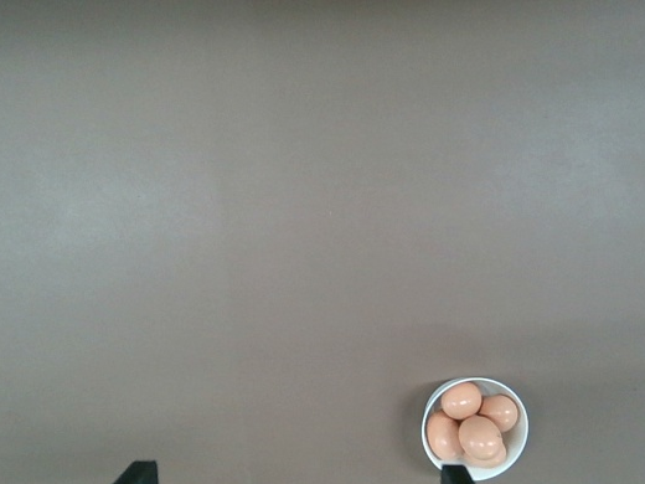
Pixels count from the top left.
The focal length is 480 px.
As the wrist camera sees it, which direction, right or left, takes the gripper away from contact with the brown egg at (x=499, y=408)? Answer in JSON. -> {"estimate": "left"}
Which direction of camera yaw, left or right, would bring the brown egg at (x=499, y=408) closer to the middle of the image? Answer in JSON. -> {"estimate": "right"}
